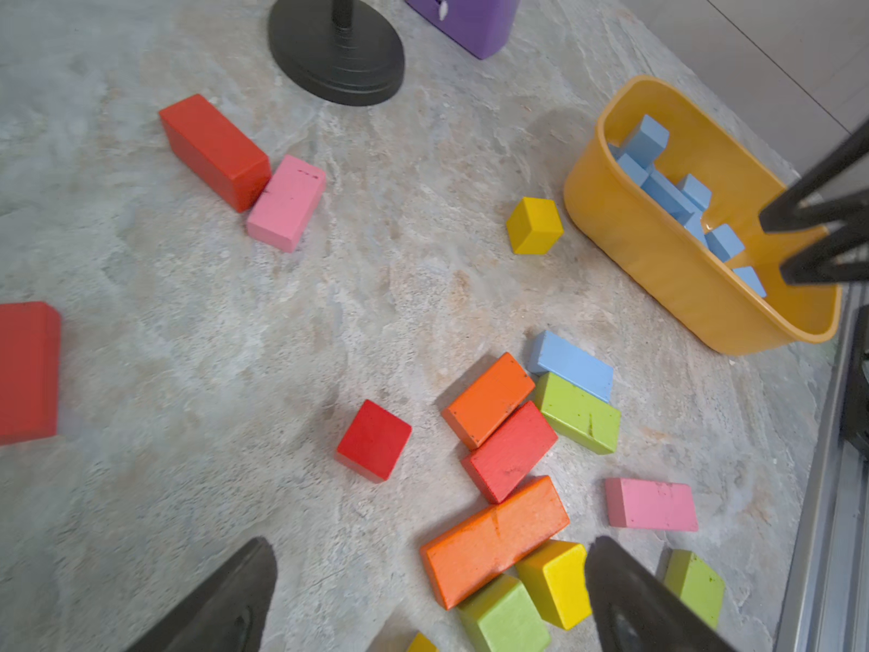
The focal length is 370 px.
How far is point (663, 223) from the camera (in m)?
0.263
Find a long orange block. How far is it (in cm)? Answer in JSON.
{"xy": [489, 541], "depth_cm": 19.5}
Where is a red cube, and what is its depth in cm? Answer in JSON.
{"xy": [4, 388], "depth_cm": 15.6}
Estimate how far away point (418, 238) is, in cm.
26.5
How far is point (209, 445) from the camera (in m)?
0.184
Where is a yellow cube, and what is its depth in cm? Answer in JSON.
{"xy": [551, 571], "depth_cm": 18.5}
